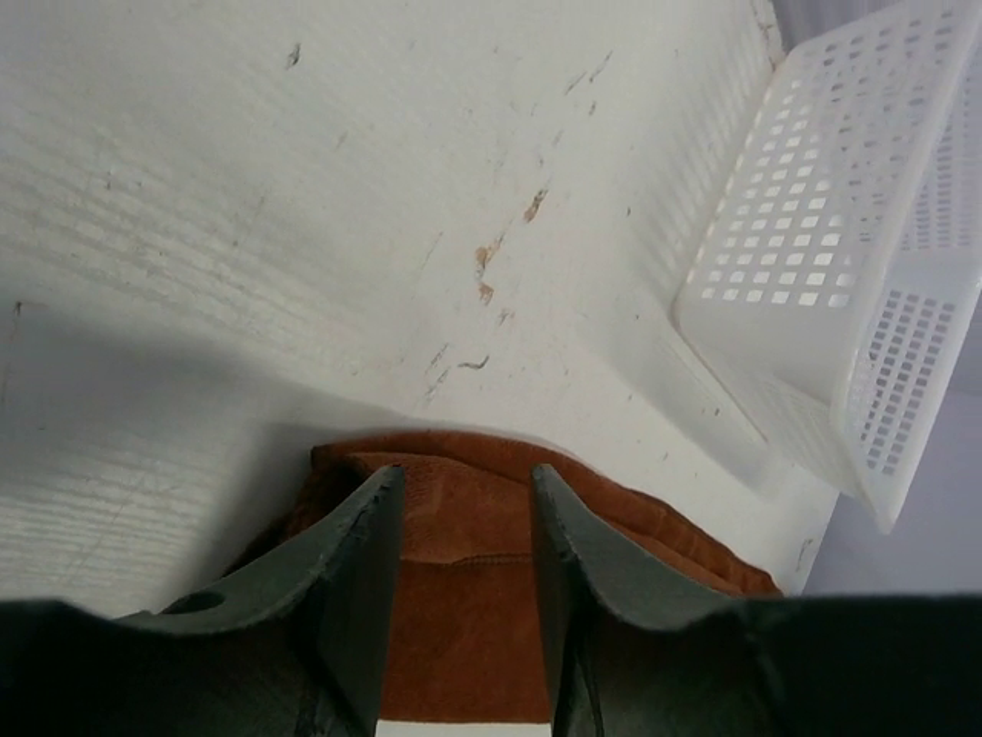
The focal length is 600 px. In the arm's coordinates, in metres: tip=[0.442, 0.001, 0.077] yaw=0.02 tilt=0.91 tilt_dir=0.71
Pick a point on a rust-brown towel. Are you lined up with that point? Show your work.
Rust-brown towel: at (465, 653)
Spot straight below the gripper: (330, 404)
Error right in the picture ≈ 0.049 m
Error up in the picture ≈ -0.124 m
Picture right, in the arm's axes = (cos(yaw), sin(yaw)) = (cos(0.02), sin(0.02)) = (1.000, 0.020)
Picture up, in the arm's axes = (-sin(yaw), cos(yaw)) = (-0.020, 1.000)
Move = error right × picture right + error up × picture up = 0.049 × (1.000, 0.020) + (-0.124) × (-0.020, 1.000) = (0.051, -0.123) m
New position = tip + move = (0.442, 0.001) + (0.051, -0.123) = (0.493, -0.122) m
Distance to move = √(0.051² + (-0.123)²) = 0.133 m
Lined up (within 0.02 m)? 0.133 ≥ 0.02, so no
